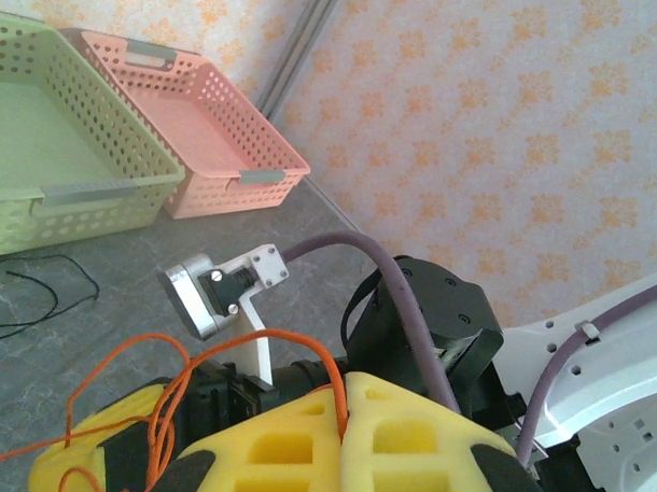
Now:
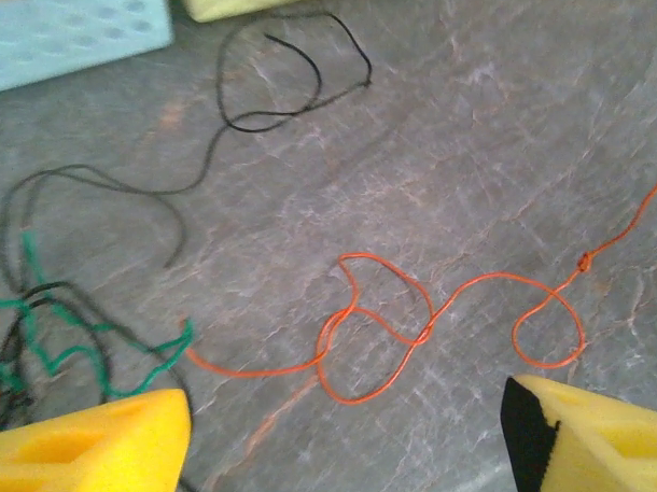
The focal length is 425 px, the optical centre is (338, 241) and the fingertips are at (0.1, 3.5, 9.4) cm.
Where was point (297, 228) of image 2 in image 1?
[38, 408]
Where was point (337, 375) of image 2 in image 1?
out of view
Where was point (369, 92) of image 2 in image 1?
[98, 303]
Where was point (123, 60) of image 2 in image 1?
out of view
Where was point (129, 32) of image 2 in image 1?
out of view
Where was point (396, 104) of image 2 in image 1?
[120, 310]
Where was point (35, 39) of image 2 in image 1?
out of view
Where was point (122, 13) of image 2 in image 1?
out of view
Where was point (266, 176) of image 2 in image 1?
[6, 372]
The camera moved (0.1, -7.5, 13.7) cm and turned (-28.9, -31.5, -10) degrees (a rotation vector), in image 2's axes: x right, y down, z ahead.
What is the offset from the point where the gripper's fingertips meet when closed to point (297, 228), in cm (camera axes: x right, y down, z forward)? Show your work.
In image 1: (38, 408)
Lens distortion: small
Without the rotation = (38, 408) rotated by (28.9, 31.5, 10) degrees = (316, 148)
Disparity in y = 148 − 228 = -80 px
Pixels from centre = 148 − 241 = -93 px
Depth = (focal length × move down − pixels from centre × move ahead) / disparity = (425 × (-7.5) − (-93) × 13.7) / (-80) = (-3187.5 − (-1274.1)) / (-80) = -1913.4 / (-80) = 23.9 cm
Right of the camera = (x − centre x) × depth / focal length = (297 − 338) × 23.9 / 425 = -2.3 cm
Down from the camera = (y − centre y) × depth / focal length = (228 − 241) × 23.9 / 425 = -0.7 cm
Offset = (right, down, depth) − fingertips = (-2.3, -0.7, 23.9) − (0.1, 3.5, 9.4) = (-2.4, -4.2, 14.5) cm
Between the fingers? no
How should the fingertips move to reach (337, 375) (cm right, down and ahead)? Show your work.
In image 1: out of view, so can't triangulate
Estimated depth ≈ 22.6 cm
Right of the camera = (x − centre x) × depth / focal length = (337 − 338) × 22.6 / 425 = -0.1 cm
Down from the camera = (y − centre y) × depth / focal length = (375 − 241) × 22.6 / 425 = 7.1 cm
Offset = (right, down, depth) − fingertips = (-0.1, 7.1, 22.6) − (0.1, 3.5, 9.4) = (-0.2, 3.6, 13.2) cm
Between the fingers? no
